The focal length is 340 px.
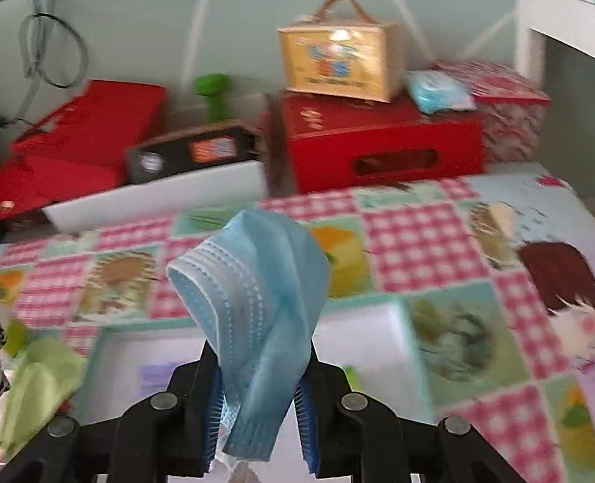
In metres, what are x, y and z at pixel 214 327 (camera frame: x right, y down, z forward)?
(-0.022, 0.023, 0.087)

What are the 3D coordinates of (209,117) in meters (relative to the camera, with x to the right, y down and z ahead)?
(-0.190, -0.279, 0.713)

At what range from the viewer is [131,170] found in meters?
0.47

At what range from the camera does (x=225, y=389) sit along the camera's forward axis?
92 mm

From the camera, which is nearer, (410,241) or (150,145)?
(410,241)

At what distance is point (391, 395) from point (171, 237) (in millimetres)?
326

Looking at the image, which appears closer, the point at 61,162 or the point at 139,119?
the point at 61,162

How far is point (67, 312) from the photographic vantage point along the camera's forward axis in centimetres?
35.7

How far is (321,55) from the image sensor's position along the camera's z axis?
0.54 m

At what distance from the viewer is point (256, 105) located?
70.8 cm

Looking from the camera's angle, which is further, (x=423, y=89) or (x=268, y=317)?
(x=423, y=89)

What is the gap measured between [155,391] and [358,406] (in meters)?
0.23

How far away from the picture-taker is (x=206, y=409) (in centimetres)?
7.6

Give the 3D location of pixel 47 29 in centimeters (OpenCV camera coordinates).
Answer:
(-55.2, -50.1, 51.6)

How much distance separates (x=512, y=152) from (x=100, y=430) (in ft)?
2.45

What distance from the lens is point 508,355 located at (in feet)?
0.84

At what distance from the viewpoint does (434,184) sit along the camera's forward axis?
44.2 centimetres

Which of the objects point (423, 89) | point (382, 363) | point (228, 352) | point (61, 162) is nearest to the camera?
point (228, 352)

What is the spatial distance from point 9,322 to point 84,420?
0.17 meters

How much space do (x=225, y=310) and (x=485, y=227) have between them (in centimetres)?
37.9

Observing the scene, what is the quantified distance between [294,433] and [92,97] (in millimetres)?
706

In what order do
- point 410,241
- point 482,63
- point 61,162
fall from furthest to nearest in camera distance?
point 482,63
point 61,162
point 410,241

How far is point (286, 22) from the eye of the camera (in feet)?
1.95
